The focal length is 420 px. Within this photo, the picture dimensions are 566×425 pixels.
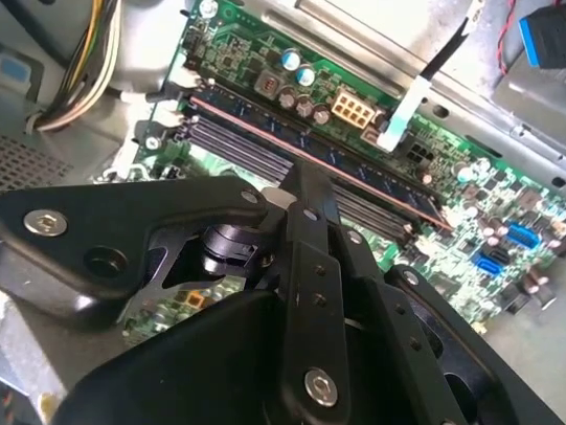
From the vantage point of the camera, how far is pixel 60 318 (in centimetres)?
6.7

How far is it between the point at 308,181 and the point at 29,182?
0.373 ft

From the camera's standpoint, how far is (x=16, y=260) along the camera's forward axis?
0.06 m

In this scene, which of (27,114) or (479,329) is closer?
(27,114)

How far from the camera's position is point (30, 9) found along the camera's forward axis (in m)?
0.19

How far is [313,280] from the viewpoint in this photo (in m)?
0.09

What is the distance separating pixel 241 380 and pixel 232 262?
4.4 cm

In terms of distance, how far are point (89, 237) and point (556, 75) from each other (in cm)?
18.4

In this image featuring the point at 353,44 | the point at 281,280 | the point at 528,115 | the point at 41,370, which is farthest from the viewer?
the point at 353,44

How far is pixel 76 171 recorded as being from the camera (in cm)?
18.8

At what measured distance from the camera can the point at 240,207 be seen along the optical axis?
0.10m

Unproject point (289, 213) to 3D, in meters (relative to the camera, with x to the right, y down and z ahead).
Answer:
(0.002, 0.000, 0.116)

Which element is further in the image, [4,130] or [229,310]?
[4,130]

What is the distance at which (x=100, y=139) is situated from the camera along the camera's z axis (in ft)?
0.71

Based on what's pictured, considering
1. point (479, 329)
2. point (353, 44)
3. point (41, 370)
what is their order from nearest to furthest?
point (41, 370)
point (353, 44)
point (479, 329)

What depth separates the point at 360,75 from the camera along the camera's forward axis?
20.1 centimetres

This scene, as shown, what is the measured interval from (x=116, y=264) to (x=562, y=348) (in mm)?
244

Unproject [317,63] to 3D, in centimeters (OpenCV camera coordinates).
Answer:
(1.6, -7.1, 19.3)

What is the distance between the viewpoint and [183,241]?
96 millimetres

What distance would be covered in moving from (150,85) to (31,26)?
0.06 metres

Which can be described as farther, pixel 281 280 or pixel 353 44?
pixel 353 44

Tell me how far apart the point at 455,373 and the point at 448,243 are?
0.16 metres

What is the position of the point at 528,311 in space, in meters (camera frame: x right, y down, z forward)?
(0.149, 0.060, 0.248)
